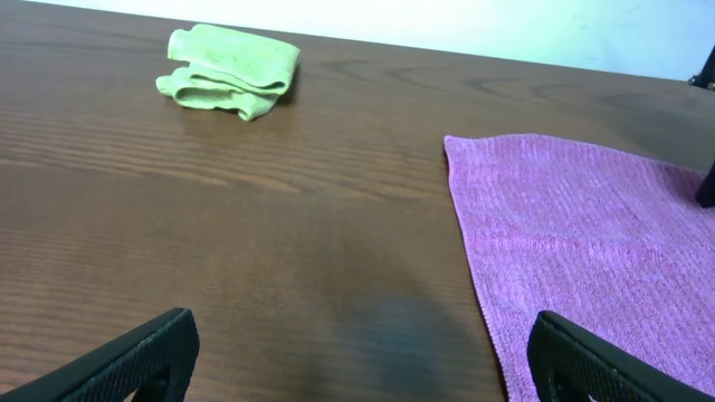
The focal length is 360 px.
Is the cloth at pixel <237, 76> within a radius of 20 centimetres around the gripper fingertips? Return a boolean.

false

